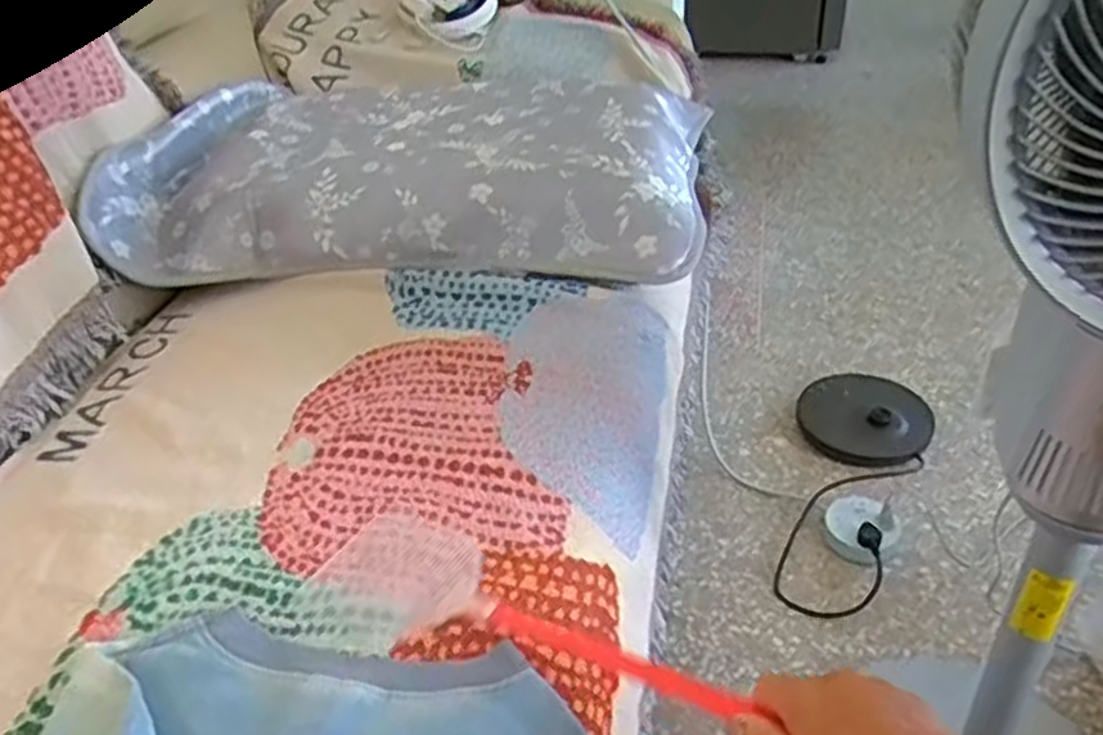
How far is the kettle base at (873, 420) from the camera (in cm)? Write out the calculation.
Endpoints: (796, 411), (935, 430)
Physical size ~ 22.2 cm
Size in pixels = sqrt((935 - 796)**2 + (430 - 411)**2) = 140 px
Focal length ~ 890 px
Depth = focal length * physical size / size in pixels = 890 * 22.2 / 140 = 141.1 cm
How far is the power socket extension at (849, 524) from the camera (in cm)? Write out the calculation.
Endpoints: (823, 530), (901, 530)
Physical size ~ 10.7 cm
Size in pixels = 901 - 823 = 78 px
Depth = focal length * physical size / size in pixels = 890 * 10.7 / 78 = 122.1 cm
